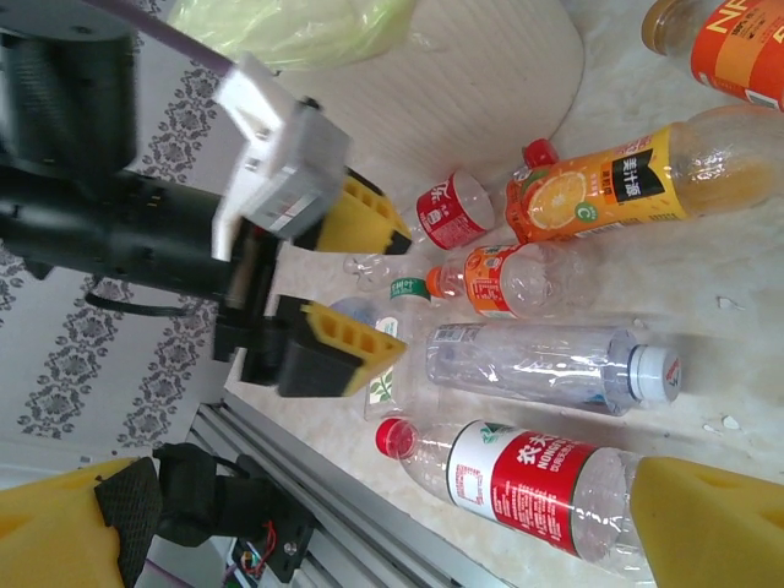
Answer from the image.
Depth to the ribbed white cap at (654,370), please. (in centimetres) Depth: 26.9 cm.
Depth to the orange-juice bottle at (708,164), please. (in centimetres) Depth: 27.9 cm.
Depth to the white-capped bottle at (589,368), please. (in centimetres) Depth: 29.6 cm.
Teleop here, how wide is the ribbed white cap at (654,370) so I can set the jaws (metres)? It's about 0.028 m across.
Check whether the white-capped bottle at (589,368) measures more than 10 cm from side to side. No.
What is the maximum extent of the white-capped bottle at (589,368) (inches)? Probably 7.1 in.
